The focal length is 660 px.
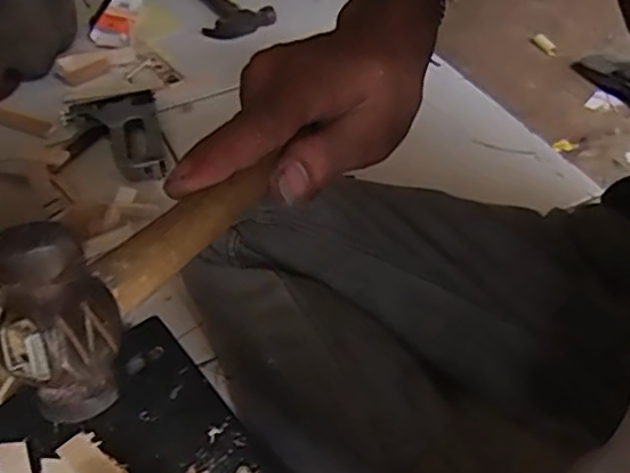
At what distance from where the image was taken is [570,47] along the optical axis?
1.178m

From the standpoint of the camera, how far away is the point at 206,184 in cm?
22.4

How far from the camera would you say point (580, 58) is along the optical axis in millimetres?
1134

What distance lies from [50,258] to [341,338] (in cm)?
37.4

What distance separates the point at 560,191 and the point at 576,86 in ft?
1.296

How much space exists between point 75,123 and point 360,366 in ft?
1.703

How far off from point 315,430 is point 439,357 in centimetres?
12.4

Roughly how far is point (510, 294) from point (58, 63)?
0.718 meters

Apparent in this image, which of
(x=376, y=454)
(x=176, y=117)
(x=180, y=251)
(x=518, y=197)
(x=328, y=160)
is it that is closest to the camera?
(x=180, y=251)

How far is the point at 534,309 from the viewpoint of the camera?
48.2 centimetres

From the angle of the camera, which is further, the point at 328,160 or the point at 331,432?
the point at 331,432

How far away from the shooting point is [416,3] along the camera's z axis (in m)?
0.339

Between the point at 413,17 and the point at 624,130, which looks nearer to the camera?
the point at 413,17

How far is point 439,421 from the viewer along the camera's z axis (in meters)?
0.451

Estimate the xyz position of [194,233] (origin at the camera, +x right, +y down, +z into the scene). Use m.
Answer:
(-0.038, -0.001, 0.209)

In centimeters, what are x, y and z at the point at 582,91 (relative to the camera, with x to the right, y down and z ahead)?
(42.2, -22.7, 105.4)

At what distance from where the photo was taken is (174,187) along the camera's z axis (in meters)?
0.219

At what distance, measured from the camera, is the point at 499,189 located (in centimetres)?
76.9

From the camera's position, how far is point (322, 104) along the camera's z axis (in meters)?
0.279

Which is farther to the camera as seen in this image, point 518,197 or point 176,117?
point 176,117

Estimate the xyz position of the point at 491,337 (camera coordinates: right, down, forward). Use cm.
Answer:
(13.2, 7.6, 49.3)

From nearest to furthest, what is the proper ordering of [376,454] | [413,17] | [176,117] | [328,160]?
[328,160] < [413,17] < [376,454] < [176,117]

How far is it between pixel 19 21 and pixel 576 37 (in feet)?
3.015
